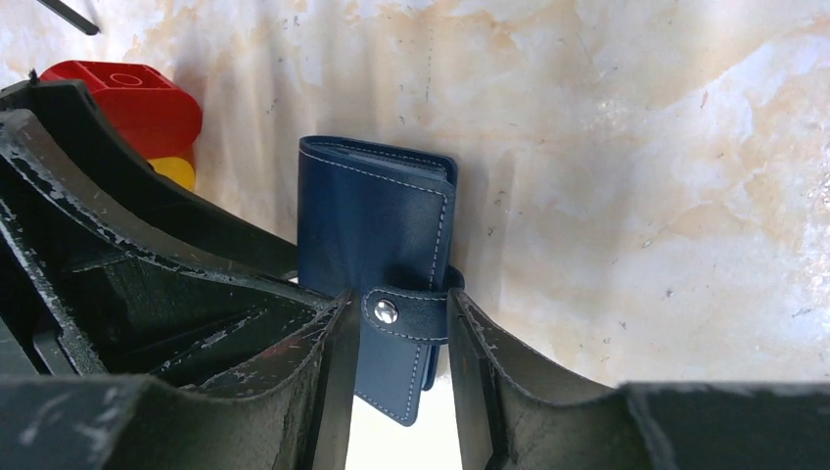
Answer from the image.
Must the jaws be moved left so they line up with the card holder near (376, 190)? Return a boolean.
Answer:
true
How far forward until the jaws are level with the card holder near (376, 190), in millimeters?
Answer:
32 millimeters
